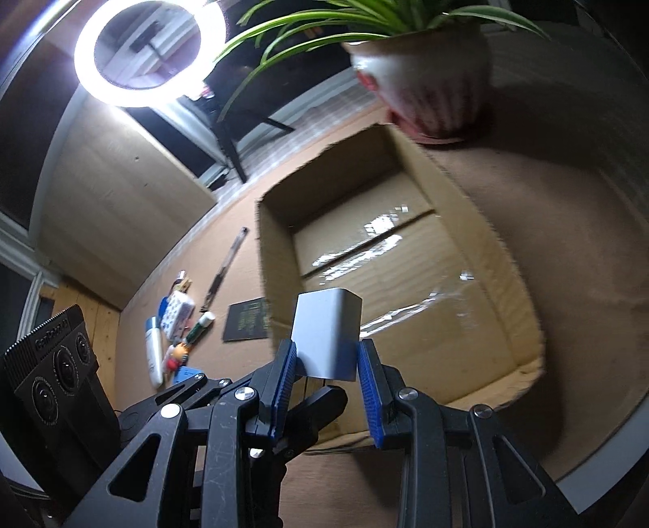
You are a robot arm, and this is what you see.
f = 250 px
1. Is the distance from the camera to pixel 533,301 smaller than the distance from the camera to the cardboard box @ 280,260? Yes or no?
Yes
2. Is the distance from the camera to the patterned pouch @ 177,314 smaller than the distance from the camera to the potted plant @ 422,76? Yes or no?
No
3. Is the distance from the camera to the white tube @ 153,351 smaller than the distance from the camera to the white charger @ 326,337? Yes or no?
No
